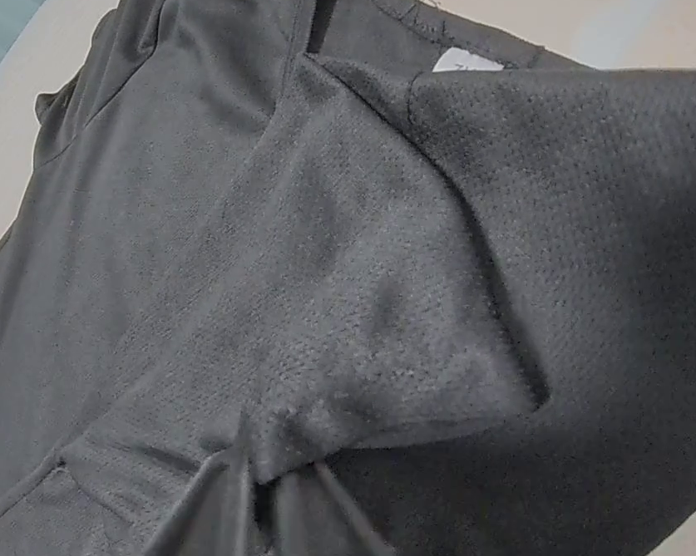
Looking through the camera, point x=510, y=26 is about 4.6 inches away.
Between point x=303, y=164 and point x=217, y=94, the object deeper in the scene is point x=217, y=94.
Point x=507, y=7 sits 4.7 inches from the camera.
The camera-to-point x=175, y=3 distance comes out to 7.9 inches.
